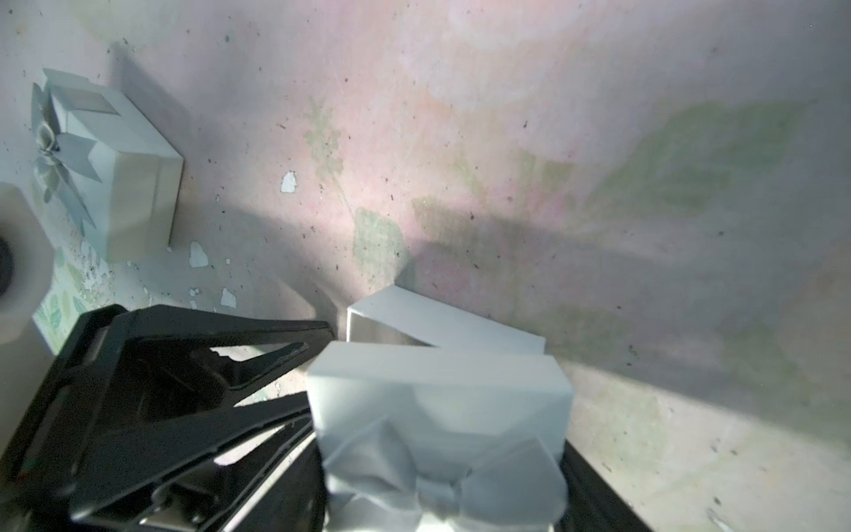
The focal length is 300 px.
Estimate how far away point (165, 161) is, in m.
0.175
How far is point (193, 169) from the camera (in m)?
0.184
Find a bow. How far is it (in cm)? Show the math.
Location: (509, 494)
Endpoints: (326, 475), (562, 475)
Size in the image = 562 - 326 = 236 px
Actual size ~ 5.7 cm
Depth = focal length * actual size / size in the image = 300 * 5.7 / 236 = 7.2 cm
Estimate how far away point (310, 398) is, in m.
0.076
